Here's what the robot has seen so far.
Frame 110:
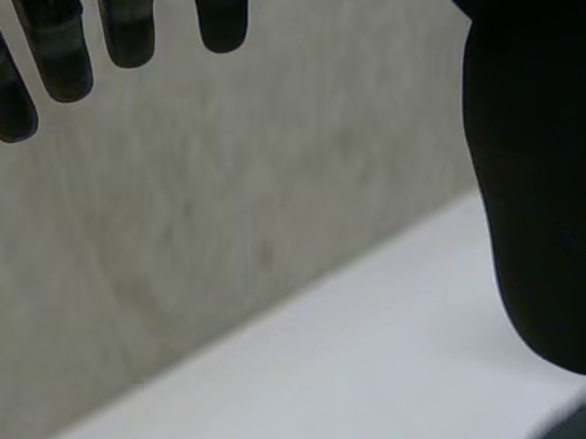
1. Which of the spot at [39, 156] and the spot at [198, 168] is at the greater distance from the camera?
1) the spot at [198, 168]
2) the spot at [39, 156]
1) the spot at [198, 168]
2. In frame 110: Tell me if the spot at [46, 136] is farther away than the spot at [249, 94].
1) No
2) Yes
1) No
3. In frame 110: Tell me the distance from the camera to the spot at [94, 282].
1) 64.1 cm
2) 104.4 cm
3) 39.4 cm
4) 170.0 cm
1) 64.1 cm
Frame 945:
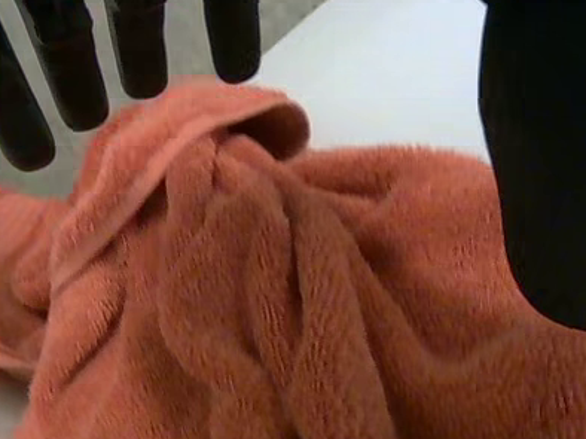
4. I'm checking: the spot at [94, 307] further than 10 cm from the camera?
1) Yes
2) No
1) Yes
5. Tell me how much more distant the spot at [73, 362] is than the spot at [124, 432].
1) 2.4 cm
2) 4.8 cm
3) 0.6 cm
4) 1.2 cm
2) 4.8 cm
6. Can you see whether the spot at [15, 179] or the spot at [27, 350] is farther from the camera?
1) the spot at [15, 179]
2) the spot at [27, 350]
1) the spot at [15, 179]
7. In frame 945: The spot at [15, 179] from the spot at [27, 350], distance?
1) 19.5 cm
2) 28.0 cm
2) 28.0 cm
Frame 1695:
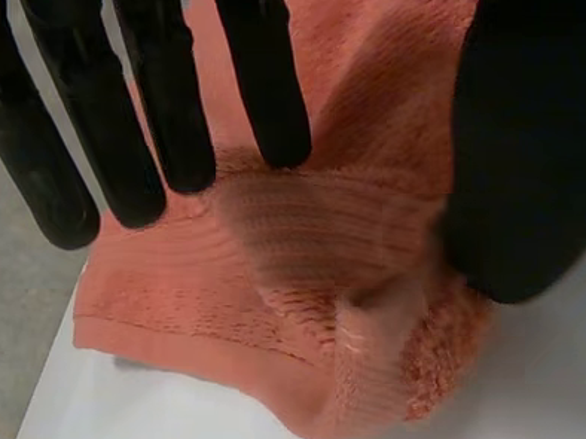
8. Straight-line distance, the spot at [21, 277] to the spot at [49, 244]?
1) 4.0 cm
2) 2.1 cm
1) 4.0 cm
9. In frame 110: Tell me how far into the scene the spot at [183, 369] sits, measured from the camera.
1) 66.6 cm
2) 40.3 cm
1) 66.6 cm
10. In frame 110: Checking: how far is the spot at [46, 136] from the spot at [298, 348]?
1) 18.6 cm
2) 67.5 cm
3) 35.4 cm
3) 35.4 cm
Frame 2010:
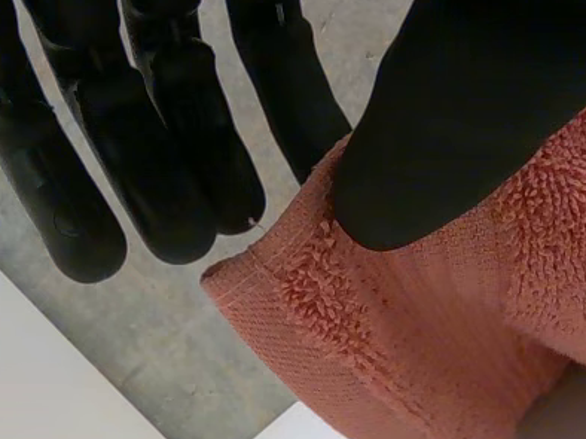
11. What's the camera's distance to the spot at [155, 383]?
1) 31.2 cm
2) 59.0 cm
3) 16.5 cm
2) 59.0 cm
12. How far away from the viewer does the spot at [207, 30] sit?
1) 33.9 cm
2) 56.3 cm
2) 56.3 cm
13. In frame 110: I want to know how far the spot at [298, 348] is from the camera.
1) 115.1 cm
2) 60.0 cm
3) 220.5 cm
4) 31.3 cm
2) 60.0 cm
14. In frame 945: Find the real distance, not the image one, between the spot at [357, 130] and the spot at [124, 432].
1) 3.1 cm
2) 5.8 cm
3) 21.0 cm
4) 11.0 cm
3) 21.0 cm
